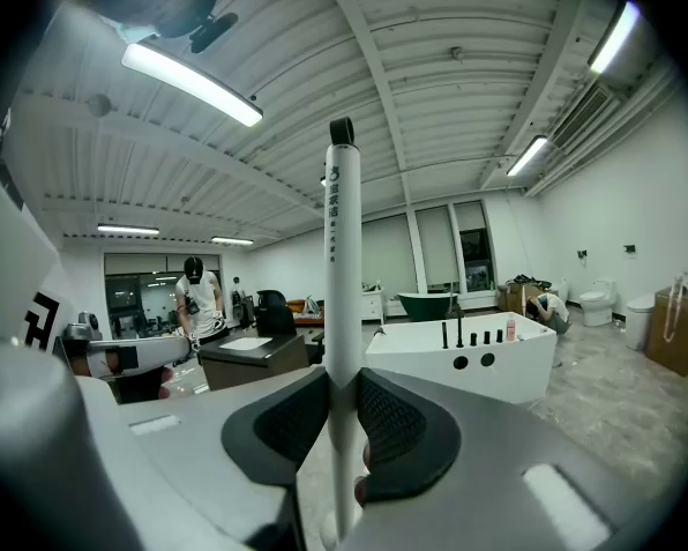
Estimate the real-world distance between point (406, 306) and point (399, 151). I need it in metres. 2.69 m
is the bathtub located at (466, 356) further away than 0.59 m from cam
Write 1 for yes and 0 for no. 1
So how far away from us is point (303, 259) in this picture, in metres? 4.96 m
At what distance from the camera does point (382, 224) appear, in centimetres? 414 cm
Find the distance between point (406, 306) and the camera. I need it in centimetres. 334 cm
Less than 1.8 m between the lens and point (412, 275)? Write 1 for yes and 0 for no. 0
